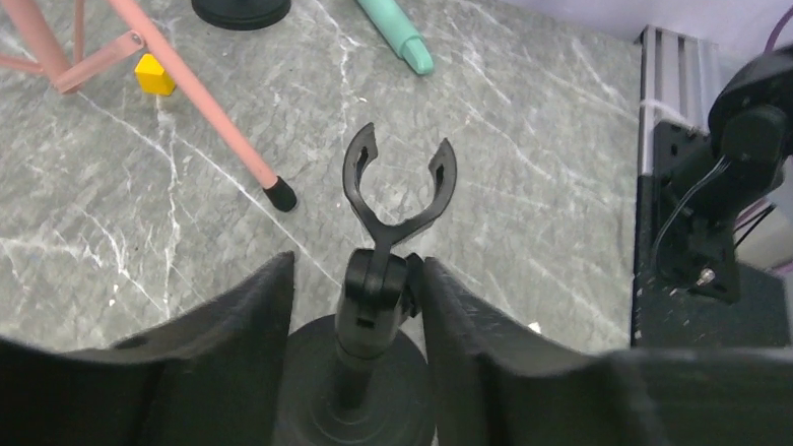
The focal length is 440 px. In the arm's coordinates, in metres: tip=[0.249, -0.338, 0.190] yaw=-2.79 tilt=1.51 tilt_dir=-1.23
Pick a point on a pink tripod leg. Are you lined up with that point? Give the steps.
Pink tripod leg: pixel (170, 58)
Spot straight below the gripper: (358, 264)
Offset right in the picture ≈ -0.121 m
Offset up in the picture ≈ 0.164 m
Picture right, in the arm's axes = (cos(yaw), sin(yaw)) = (cos(-2.79), sin(-2.79)) = (-0.939, -0.344)
Picture up, in the arm's axes = (-sin(yaw), cos(yaw)) = (0.344, -0.939)
Move = offset right * picture right + offset up * picture up = -0.121 * (-0.939, -0.344) + 0.164 * (0.344, -0.939) = (0.170, -0.112) m
Target = tip + move = (0.249, -0.338) + (0.170, -0.112) = (0.419, -0.450) m
Distance to move = sqrt(0.170^2 + (-0.112)^2) = 0.204 m
Lined up (within 0.02 m)? 0.204 >= 0.02, so no
